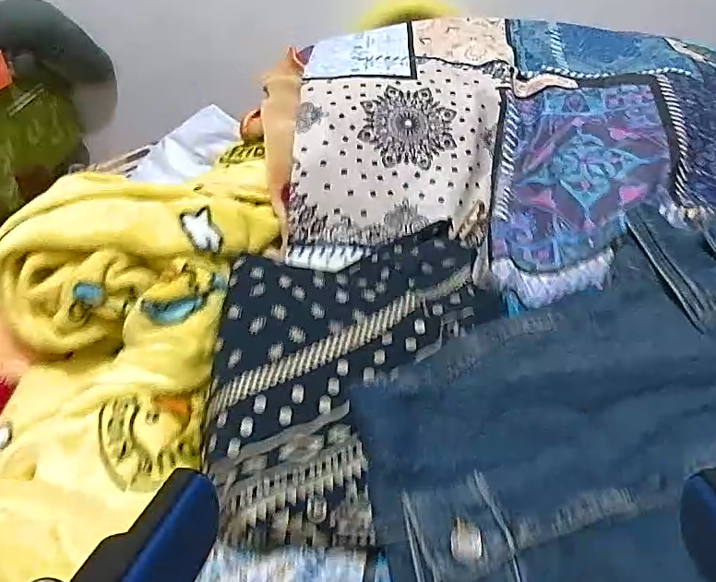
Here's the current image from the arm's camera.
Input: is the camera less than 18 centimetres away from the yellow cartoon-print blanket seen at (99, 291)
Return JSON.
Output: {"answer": false}
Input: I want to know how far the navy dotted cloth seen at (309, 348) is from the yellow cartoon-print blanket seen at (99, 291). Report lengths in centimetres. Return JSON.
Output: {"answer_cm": 17.4}
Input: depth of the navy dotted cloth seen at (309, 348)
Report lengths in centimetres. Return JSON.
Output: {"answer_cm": 40.0}
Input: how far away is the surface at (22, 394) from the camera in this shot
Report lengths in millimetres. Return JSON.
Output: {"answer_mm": 417}
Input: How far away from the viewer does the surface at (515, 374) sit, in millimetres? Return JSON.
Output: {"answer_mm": 338}
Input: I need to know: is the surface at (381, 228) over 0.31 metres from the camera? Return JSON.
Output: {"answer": true}
